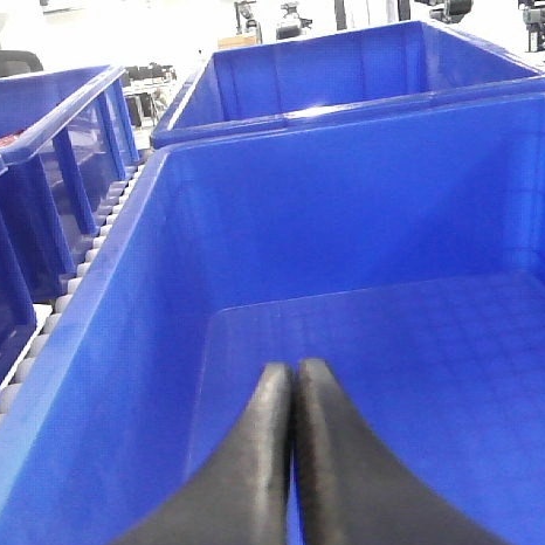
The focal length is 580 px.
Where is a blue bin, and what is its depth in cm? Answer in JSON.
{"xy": [357, 75], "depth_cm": 92.2}
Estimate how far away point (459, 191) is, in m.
0.497
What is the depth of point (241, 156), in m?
0.474
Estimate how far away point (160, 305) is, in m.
0.369
